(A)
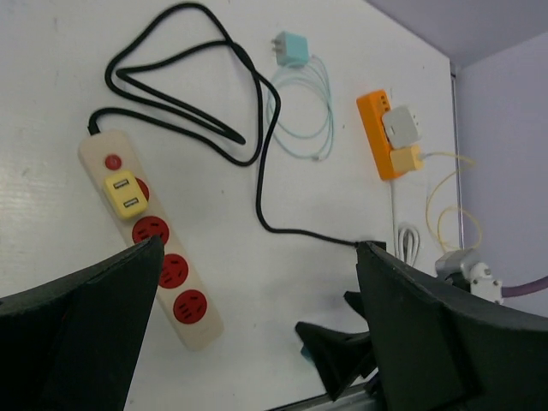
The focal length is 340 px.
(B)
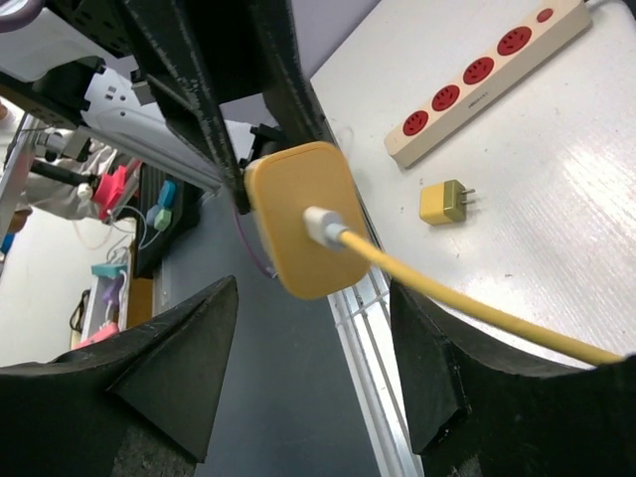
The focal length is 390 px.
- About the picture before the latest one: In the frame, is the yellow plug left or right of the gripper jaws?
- Left.
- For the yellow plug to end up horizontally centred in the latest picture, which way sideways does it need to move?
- Left.
